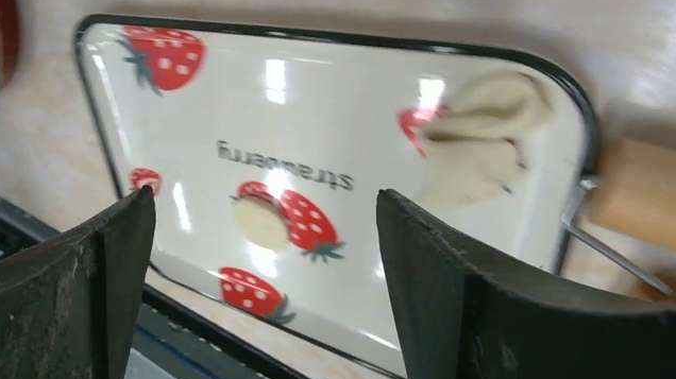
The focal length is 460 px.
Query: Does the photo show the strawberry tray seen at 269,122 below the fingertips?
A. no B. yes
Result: A. no
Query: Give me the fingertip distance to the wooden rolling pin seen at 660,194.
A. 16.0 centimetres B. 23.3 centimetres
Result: A. 16.0 centimetres
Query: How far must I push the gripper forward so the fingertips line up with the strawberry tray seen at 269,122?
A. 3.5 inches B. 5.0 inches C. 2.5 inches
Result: B. 5.0 inches
